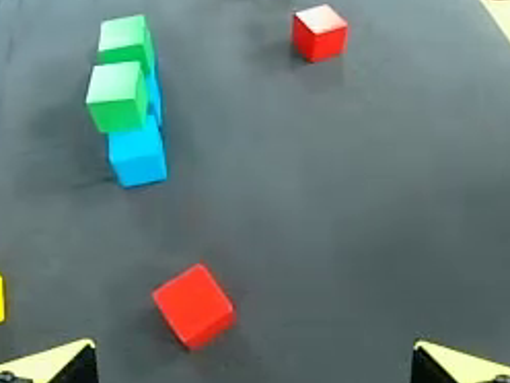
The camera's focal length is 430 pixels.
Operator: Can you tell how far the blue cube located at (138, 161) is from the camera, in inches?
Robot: 10 in or so.
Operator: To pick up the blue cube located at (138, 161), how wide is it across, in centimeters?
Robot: 3 cm wide.
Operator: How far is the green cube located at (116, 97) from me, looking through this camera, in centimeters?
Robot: Looks like 23 cm.
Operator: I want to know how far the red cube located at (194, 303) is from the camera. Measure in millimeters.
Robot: Roughly 205 mm from the viewpoint.
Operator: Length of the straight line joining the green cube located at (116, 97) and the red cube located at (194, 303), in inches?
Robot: About 5 in, straight-line.
